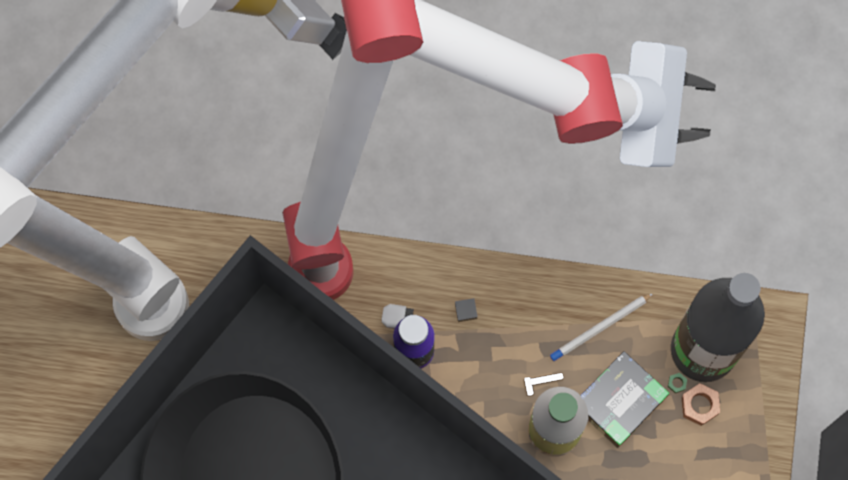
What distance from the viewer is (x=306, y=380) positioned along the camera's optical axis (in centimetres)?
224.0

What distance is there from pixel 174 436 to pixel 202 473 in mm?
51

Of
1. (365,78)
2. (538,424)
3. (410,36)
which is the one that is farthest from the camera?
(538,424)

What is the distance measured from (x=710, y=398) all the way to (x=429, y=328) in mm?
326

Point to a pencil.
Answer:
(599, 327)

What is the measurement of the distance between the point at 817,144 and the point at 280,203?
2.863 ft

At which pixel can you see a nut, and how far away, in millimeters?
(706, 394), 2221 millimeters

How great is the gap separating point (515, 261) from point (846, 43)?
121.8 cm

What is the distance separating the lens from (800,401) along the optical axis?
313.7cm

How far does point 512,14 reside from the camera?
330.1 cm

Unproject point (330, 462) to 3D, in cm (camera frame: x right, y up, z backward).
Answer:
(-10.0, -23.8, -214.1)

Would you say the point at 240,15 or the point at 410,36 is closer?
the point at 410,36

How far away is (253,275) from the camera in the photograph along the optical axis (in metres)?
2.201

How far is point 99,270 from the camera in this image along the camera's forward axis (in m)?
1.931

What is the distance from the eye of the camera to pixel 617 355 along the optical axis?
7.380 ft

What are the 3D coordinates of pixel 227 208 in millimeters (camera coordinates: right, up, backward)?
(-315, 51, -3219)

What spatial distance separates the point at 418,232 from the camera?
320.8cm

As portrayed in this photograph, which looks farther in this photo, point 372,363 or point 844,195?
point 844,195

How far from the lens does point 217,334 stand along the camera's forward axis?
2.239 m
